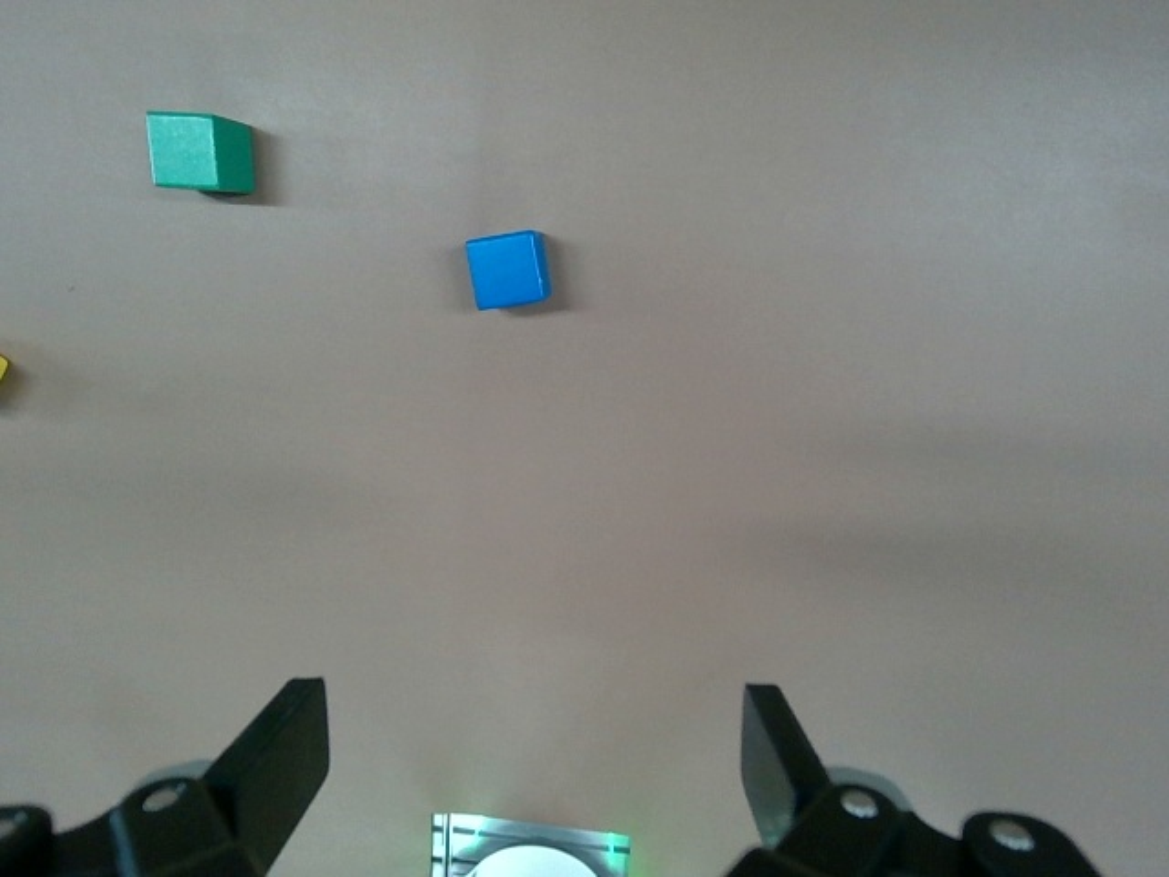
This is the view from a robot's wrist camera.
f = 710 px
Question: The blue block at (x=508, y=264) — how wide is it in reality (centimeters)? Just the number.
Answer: 5.4

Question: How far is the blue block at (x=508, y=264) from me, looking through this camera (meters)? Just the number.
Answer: 0.500

